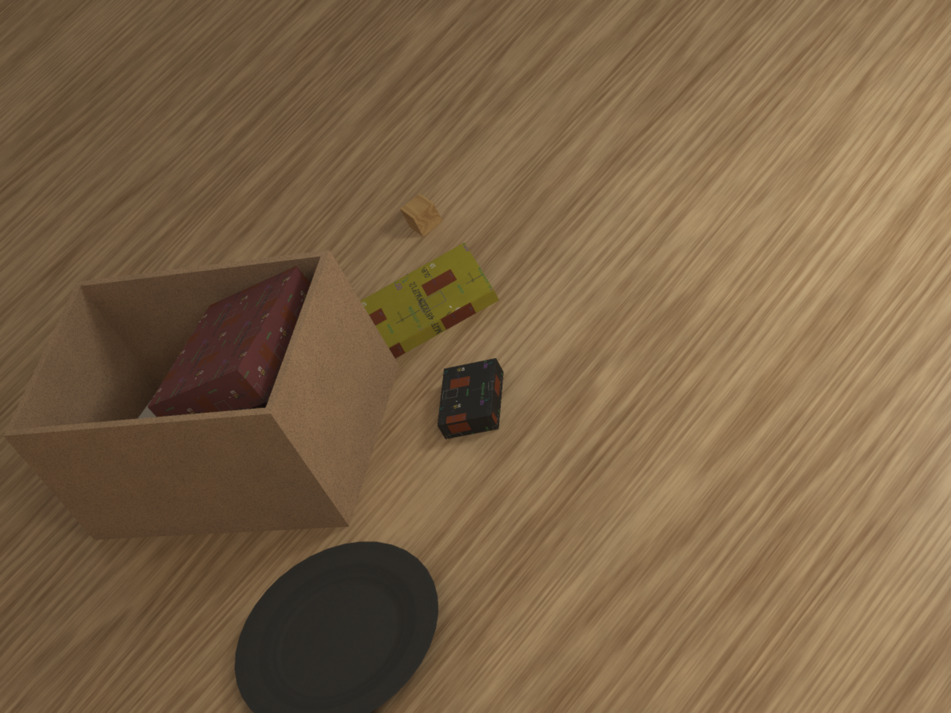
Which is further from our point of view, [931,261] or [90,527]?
[90,527]

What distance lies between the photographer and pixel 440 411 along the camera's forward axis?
2.162 meters

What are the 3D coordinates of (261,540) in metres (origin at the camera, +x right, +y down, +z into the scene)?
(-0.266, 0.229, 2.168)

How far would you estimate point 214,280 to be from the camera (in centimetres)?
222.2

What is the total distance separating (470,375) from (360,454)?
0.557 ft

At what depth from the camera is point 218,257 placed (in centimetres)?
259.8

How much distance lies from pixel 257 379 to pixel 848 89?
89.3cm

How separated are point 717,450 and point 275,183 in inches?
38.10

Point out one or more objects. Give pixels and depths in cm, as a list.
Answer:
- block (421,215): 243.2 cm

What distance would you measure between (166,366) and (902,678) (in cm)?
112.0

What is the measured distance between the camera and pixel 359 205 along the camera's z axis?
2.555 meters

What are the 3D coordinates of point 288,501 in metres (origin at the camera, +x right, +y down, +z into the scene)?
(-0.227, 0.176, 2.114)

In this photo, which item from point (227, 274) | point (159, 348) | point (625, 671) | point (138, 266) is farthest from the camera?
point (138, 266)

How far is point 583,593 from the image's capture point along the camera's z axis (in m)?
1.929

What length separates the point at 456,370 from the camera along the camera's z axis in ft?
7.220

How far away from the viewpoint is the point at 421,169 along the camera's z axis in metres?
2.557

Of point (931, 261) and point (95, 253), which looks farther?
point (95, 253)

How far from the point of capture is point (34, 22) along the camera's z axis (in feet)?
10.879
